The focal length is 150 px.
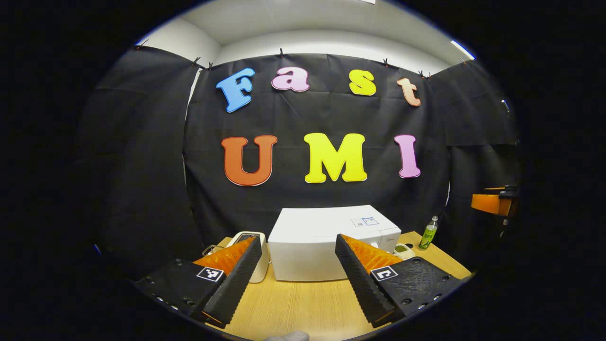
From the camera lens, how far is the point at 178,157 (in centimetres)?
62.2

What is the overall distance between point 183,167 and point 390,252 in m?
1.033

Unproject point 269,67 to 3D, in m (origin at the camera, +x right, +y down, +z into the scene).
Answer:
(-0.202, -0.754, 0.710)

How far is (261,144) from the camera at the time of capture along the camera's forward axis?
0.727 metres

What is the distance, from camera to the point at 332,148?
762 millimetres

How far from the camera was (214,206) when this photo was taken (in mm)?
715

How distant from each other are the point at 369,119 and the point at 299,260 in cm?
85.1

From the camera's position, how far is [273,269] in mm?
372

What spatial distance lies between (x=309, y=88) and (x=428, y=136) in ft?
2.693

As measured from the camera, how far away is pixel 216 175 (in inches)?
27.87

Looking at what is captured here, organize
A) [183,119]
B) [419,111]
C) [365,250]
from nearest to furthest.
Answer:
[365,250] < [183,119] < [419,111]

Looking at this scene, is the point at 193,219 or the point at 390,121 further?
the point at 390,121

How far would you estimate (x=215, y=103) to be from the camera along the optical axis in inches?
27.28

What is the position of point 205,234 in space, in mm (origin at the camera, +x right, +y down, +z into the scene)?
(-583, 422, 712)

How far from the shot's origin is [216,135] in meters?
0.703

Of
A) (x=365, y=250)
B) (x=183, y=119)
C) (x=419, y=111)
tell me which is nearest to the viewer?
(x=365, y=250)

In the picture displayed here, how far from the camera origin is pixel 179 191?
0.615 meters

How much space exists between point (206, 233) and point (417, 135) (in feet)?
4.833

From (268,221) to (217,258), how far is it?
69.8 cm

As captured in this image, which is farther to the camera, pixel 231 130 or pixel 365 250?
pixel 231 130

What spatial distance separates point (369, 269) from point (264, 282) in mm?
509

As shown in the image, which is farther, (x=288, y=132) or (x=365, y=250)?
(x=288, y=132)

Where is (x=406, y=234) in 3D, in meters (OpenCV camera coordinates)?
(0.592, 0.390, 0.639)
